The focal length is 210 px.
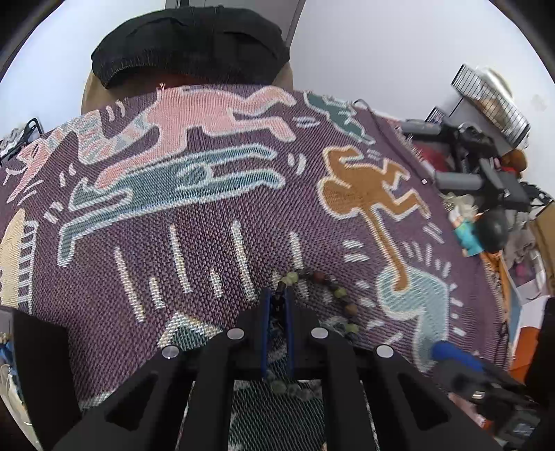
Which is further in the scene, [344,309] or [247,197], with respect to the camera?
[247,197]

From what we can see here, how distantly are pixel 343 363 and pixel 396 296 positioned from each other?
135 mm

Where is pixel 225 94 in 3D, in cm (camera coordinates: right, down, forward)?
(-7.3, -20.0, 24.3)

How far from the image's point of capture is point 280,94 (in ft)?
0.903

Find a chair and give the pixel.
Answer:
[191,38]

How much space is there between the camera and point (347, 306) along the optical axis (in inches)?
5.96

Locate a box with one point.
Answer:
(7, 354)

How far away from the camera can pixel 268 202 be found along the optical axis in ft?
0.599

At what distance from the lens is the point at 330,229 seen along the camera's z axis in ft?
0.606

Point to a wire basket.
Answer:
[489, 101]

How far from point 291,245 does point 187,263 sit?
0.263 ft

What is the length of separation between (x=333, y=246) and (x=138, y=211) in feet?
0.549

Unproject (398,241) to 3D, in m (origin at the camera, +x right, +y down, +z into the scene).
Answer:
(0.127, 0.005, 0.199)

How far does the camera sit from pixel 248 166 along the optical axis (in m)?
0.198

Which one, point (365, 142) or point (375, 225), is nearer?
point (375, 225)

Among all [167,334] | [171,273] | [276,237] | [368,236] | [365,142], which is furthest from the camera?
[365,142]

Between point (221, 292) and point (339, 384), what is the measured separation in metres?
0.102

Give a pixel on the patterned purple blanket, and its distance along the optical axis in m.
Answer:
[208,250], 0.149 m

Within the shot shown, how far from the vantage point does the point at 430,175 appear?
29.9 cm

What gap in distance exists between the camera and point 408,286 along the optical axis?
0.174 metres

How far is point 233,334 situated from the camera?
0.076 m
